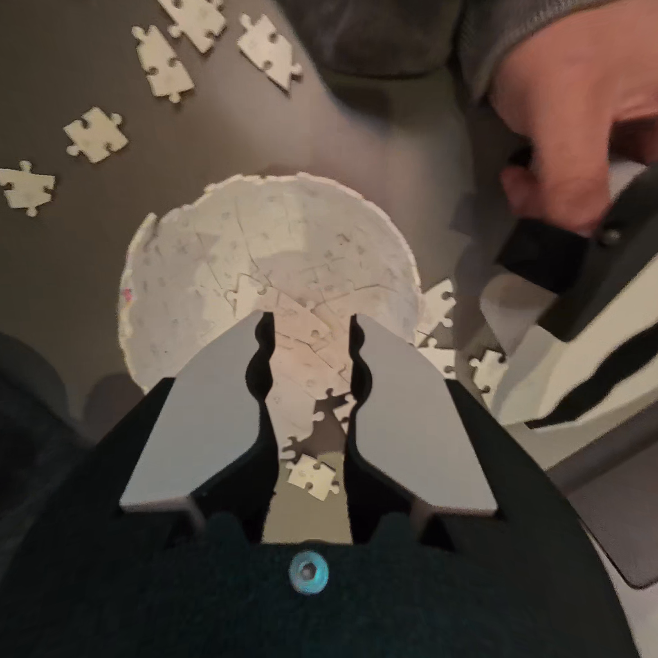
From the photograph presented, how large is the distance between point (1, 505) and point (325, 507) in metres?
0.21

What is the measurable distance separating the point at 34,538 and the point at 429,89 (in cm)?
26.5

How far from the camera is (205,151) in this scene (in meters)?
0.21

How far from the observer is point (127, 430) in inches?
2.85

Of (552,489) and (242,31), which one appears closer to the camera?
(552,489)

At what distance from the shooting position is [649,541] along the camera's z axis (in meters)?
0.24

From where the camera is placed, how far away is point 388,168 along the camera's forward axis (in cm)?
21.6

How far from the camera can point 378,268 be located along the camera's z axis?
16.1 centimetres

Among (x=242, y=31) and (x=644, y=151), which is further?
(x=242, y=31)

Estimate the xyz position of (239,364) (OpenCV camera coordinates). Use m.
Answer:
(-0.026, 0.011, 0.094)

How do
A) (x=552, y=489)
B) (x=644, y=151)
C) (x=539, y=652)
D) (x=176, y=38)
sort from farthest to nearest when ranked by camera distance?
(x=176, y=38) → (x=644, y=151) → (x=552, y=489) → (x=539, y=652)

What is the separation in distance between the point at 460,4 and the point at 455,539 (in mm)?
228

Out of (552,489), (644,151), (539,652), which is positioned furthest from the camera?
(644,151)

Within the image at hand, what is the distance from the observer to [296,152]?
0.21m

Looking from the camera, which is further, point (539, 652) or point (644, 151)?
point (644, 151)

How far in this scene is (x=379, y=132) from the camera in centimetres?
21.4

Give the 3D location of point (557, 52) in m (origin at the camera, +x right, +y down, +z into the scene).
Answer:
(0.087, -0.106, 0.137)

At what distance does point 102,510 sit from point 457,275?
218 millimetres

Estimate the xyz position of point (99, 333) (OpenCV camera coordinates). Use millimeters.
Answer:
(-163, 4, 225)

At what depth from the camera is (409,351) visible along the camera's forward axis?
10.5 cm

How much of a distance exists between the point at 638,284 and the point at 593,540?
8.78 inches

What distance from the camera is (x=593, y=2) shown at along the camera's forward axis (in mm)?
134

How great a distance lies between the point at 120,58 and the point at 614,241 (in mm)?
279
